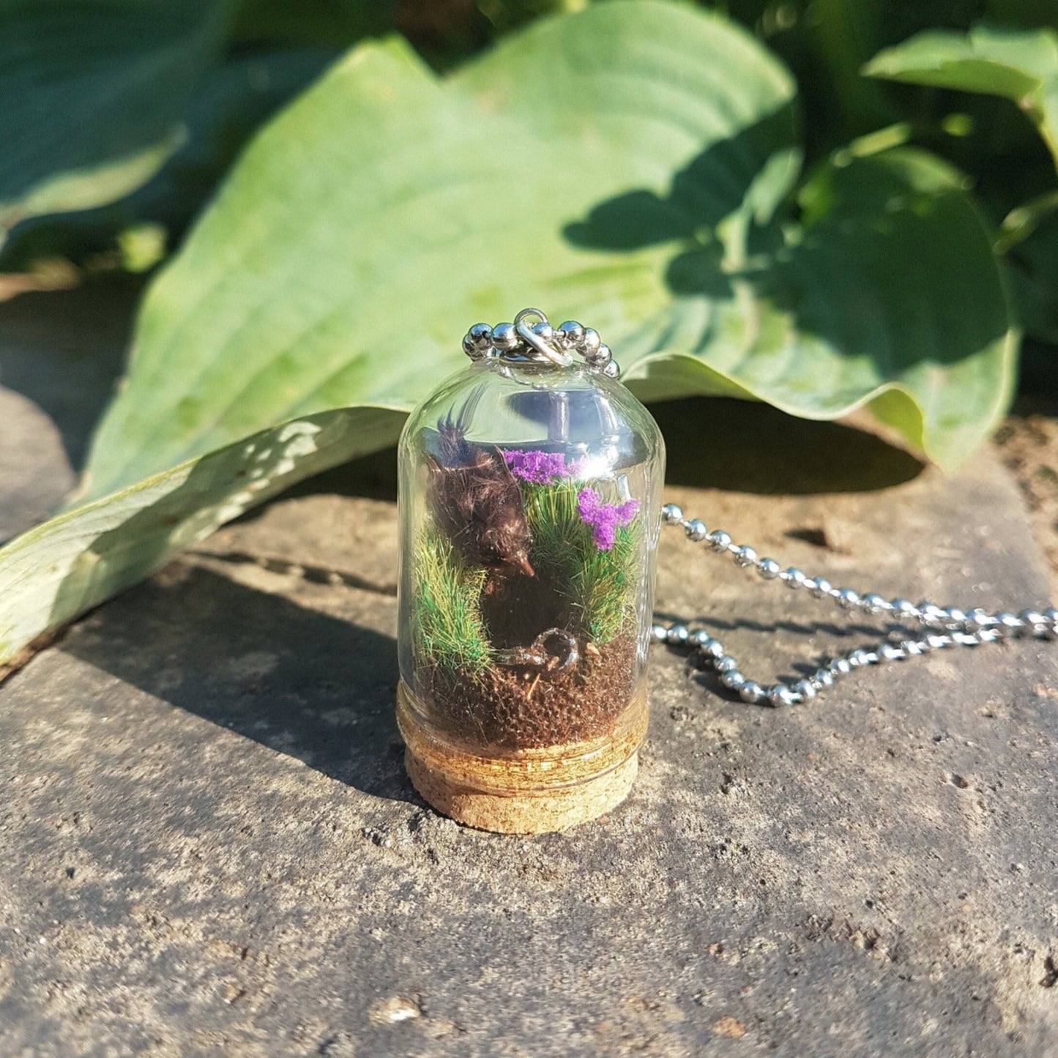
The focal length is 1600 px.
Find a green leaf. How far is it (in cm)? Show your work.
Pixel: (851, 310)
Opposite edges: (627, 342), (1004, 294)
Size in the image = sqrt((1004 - 627)**2 + (342 - 294)**2) = 380 px
True size ~ 5.0 cm
Distance = focal length * true size / size in the image = 1600 * 5.0 / 380 = 21.1 cm
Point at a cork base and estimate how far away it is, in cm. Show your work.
Pixel: (522, 775)
Opposite edges: (408, 772), (634, 777)
Size in the image = sqrt((634 - 408)**2 + (777 - 772)**2) = 226 px
True size ~ 2.1 cm
Distance = focal length * true size / size in the image = 1600 * 2.1 / 226 = 14.9 cm
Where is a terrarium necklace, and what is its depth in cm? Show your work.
Pixel: (566, 584)
Opposite edges: (428, 399), (646, 727)
Size in the image = sqrt((646 - 428)**2 + (727 - 399)**2) = 394 px
True size ~ 3.7 cm
Distance = focal length * true size / size in the image = 1600 * 3.7 / 394 = 15.0 cm
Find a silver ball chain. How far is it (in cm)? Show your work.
Pixel: (541, 343)
Opposite edges: (465, 334), (613, 354)
Size in the image = sqrt((613 - 465)**2 + (354 - 334)**2) = 149 px
True size ~ 1.4 cm
Distance = focal length * true size / size in the image = 1600 * 1.4 / 149 = 15.0 cm
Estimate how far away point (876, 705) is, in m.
0.170
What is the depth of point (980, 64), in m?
0.188
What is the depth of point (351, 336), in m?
0.202
